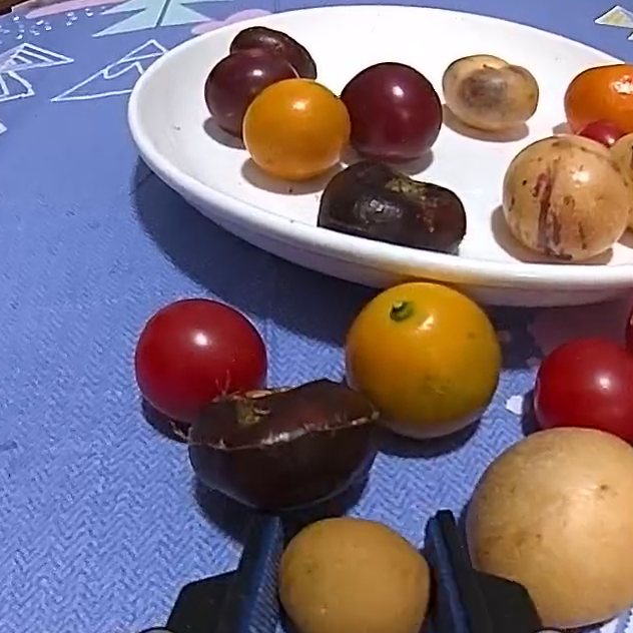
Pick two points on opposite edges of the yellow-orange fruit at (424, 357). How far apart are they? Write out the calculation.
Actual span ≈ 3.7 cm
Opposite edges: (376, 297), (475, 420)
Span in the image = sqrt((475 - 376)^2 + (420 - 297)^2) = 158 px
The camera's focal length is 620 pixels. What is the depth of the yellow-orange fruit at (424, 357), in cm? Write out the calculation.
Distance = focal length * actual span / span in the image = 620 * 3.7 / 158 = 14.5 cm
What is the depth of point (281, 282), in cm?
19.3
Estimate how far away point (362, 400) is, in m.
0.126
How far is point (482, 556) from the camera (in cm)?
12.0
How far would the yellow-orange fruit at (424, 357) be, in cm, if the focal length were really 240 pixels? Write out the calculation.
Distance = focal length * actual span / span in the image = 240 * 3.7 / 158 = 5.6 cm
